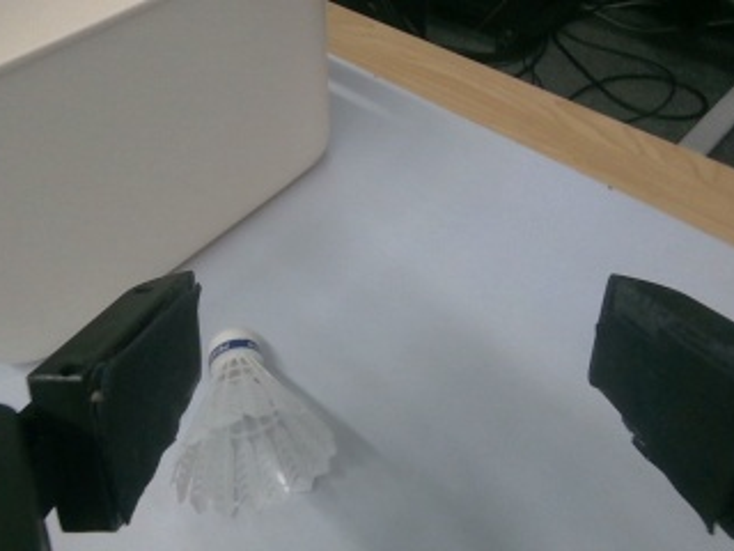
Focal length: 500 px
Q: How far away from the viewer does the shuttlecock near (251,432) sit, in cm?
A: Close to 22.1cm.
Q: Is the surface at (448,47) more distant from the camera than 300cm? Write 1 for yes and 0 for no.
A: 0
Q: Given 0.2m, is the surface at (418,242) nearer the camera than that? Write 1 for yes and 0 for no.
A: 0
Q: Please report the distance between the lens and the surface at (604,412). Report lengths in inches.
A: Its depth is about 9.4in.
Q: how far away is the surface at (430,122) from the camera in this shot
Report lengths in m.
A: I'd say 0.368m.
